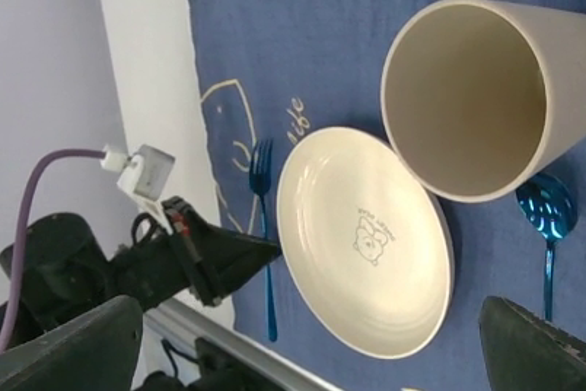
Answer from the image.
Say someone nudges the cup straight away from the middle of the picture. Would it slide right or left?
Right
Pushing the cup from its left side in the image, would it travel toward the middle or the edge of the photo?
The edge
